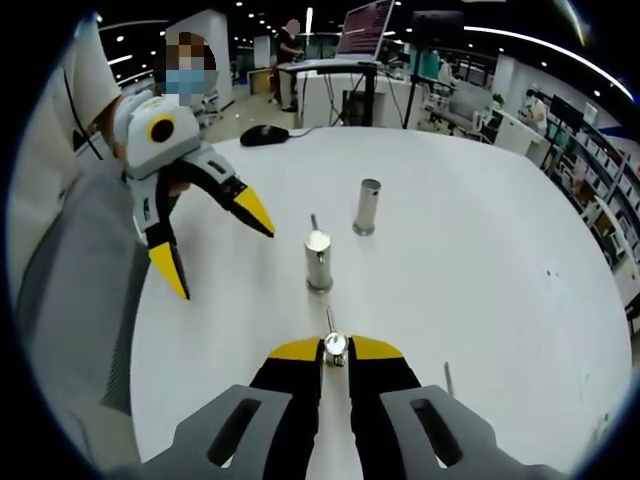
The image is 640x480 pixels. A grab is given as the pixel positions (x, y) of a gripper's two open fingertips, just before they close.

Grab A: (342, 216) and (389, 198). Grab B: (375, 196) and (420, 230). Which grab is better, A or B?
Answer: A

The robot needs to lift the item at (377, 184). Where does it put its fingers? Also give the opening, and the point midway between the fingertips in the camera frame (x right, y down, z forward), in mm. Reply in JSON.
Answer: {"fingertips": [[348, 203], [385, 211]], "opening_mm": 41, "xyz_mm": [40, -40, 224]}

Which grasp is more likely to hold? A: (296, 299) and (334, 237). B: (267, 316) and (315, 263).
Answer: A

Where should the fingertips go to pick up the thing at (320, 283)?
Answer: [[294, 265], [341, 264]]

